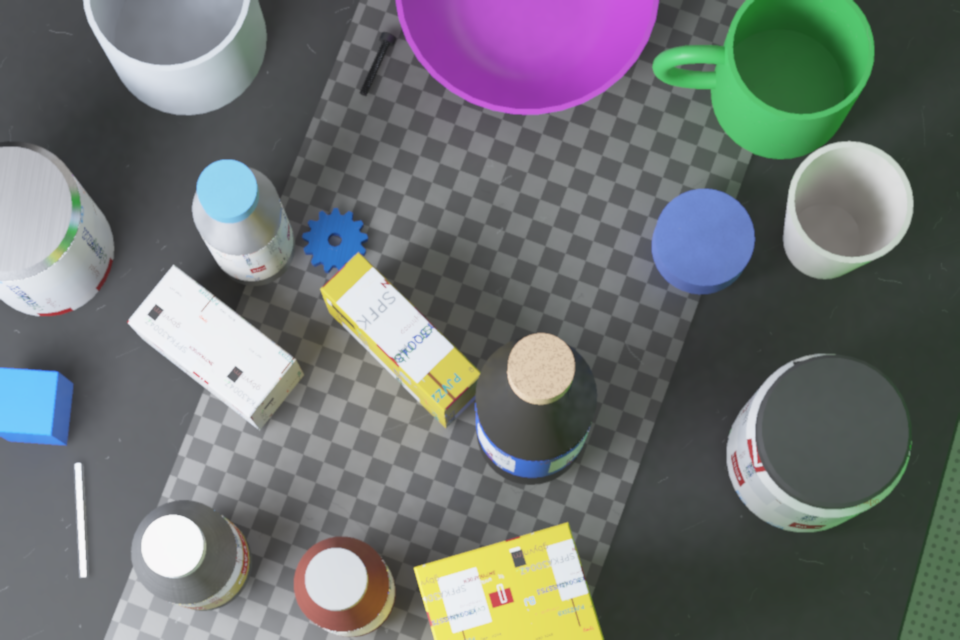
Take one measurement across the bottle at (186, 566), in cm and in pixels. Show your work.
Physical span ≈ 5.1 cm
Edge pixels: (169, 601), (214, 510)
Apparent span = √((214 − 169)² + (601 − 510)²) = 102 px
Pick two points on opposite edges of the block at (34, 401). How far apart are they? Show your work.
Physical span ≈ 4.0 cm
Edge pixels: (31, 442), (37, 370)
Apparent span = √((37 − 31)² + (442 − 370)²) = 72 px
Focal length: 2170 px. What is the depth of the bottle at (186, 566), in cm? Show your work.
Distance = focal length × physical span / apparent span = 2170 × 5.1 / 102 = 108.5 cm
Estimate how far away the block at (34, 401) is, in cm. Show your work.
Distance = focal length × physical span / apparent span = 2170 × 4.0 / 72 = 120.6 cm
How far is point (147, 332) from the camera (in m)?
1.16
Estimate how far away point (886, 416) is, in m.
1.09
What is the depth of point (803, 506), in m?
1.10
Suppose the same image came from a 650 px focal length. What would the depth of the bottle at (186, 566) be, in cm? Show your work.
Distance = focal length × physical span / apparent span = 650 × 5.1 / 102 = 32.5 cm
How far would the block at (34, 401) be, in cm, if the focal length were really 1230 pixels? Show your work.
Distance = focal length × physical span / apparent span = 1230 × 4.0 / 72 = 68.3 cm
